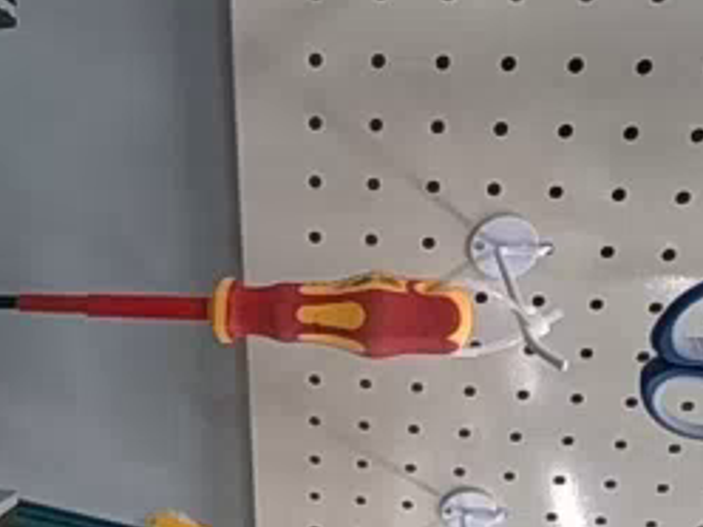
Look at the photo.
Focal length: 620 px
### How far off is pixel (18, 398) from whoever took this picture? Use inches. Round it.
Roughly 17 inches from the viewpoint.

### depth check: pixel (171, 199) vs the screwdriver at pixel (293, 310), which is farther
Pixel (171, 199), by depth.

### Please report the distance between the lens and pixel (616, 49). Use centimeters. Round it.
Maybe 27 centimeters.

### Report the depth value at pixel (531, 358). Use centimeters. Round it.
It's roughly 33 centimeters from the lens.

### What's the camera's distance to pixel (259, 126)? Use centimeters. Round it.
Somewhere near 30 centimeters.

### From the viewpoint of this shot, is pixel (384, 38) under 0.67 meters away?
Yes.

